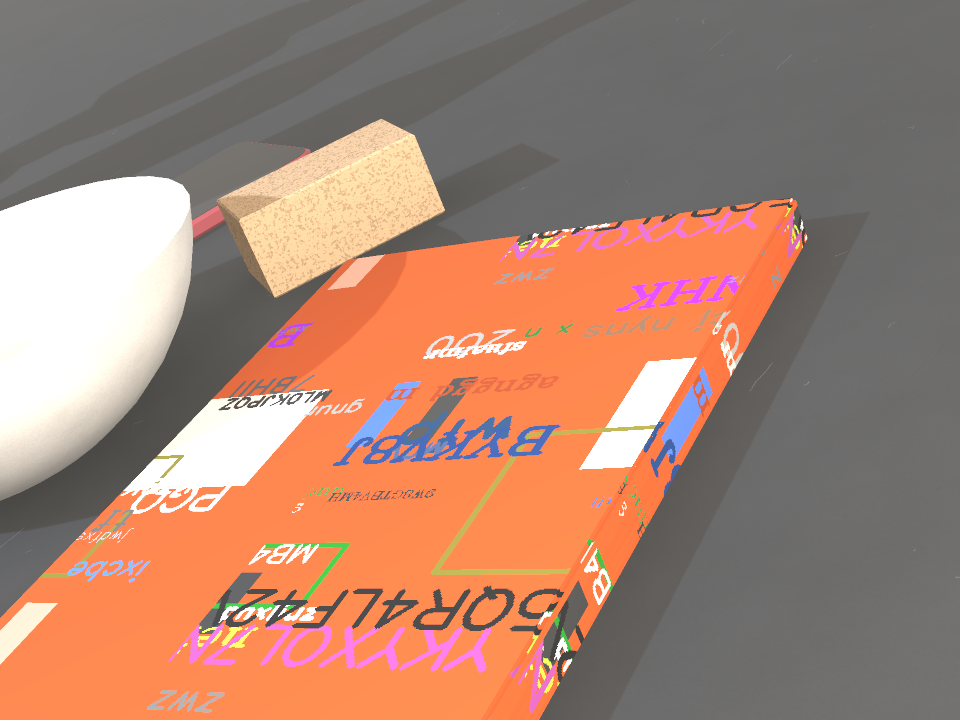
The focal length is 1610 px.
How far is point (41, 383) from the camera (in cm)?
48.9
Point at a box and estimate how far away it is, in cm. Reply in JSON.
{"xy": [331, 206], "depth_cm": 61.2}
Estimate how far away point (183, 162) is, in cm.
83.5
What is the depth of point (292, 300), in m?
0.608
